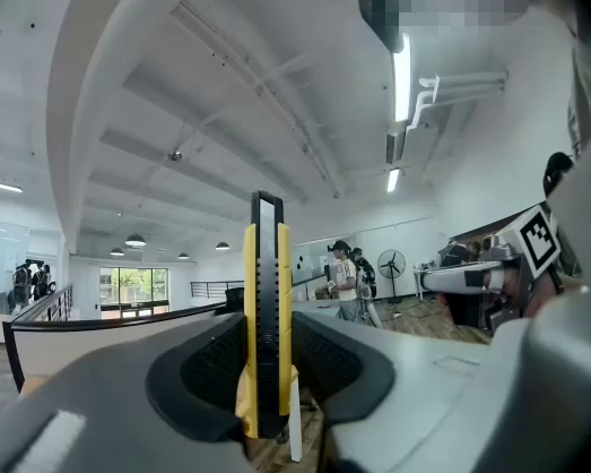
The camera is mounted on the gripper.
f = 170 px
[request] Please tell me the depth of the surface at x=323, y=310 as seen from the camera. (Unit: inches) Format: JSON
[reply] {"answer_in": 76.9}
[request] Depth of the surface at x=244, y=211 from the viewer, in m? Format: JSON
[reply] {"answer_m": 6.506}
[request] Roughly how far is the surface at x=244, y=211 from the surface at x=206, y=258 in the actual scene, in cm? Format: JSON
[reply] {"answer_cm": 247.8}
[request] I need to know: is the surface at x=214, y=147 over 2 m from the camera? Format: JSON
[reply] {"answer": true}
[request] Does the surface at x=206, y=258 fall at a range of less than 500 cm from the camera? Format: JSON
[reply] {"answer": false}
